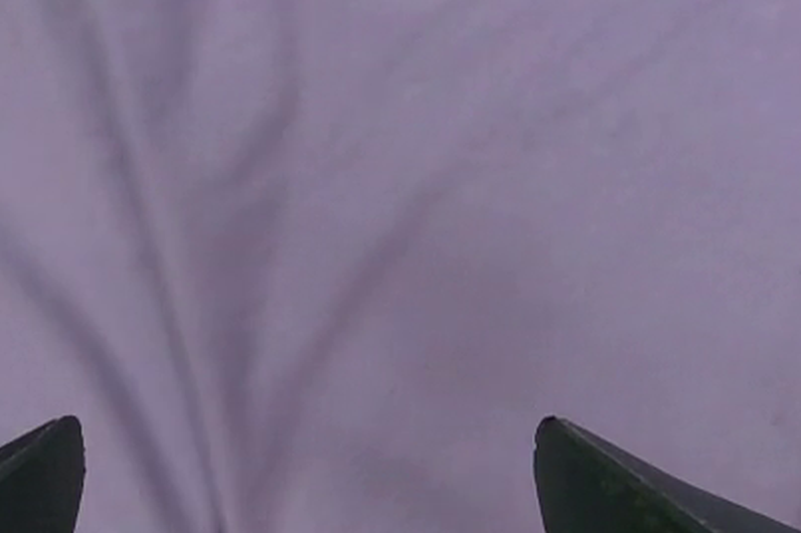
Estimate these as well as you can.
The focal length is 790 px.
From the end effector fingertips to the purple fabric t-shirt at pixel (x=319, y=170) it is 12 centimeters.
